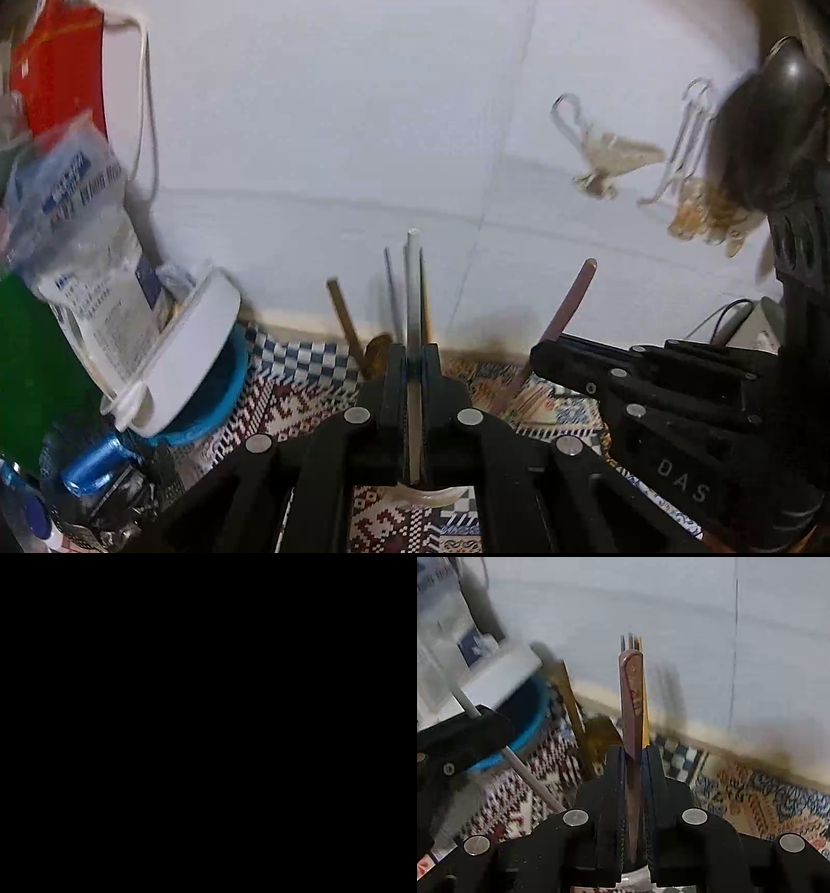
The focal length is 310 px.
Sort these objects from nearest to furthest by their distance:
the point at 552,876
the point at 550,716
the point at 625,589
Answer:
1. the point at 552,876
2. the point at 625,589
3. the point at 550,716

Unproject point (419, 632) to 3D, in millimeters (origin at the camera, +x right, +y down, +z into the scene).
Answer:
(-243, -100, 303)

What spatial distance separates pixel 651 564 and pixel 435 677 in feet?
0.890

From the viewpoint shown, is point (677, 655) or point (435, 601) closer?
point (677, 655)

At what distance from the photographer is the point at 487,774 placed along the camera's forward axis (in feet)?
1.347

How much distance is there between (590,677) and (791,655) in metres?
0.265

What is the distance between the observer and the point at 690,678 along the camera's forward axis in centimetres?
30.8

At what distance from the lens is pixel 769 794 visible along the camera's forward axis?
317 millimetres

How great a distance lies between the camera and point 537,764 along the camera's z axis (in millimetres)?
421

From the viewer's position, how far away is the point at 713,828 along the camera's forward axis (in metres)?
0.076

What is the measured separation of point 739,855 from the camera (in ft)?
0.217

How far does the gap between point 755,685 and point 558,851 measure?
0.246m

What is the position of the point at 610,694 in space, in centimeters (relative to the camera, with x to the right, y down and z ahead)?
(-1.8, -4.1, 41.5)

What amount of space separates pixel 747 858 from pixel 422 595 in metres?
0.402

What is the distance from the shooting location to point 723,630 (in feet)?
0.790

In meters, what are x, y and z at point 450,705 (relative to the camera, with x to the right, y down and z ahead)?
(-0.181, -0.015, 0.293)

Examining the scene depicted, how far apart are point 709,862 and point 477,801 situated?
0.404 metres

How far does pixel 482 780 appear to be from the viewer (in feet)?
1.319

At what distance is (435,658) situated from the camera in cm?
31.5

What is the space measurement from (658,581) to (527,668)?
18.2cm

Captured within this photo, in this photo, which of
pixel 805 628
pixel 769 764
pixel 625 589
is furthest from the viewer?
pixel 769 764

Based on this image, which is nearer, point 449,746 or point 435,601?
point 449,746

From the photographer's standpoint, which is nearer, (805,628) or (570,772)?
(805,628)
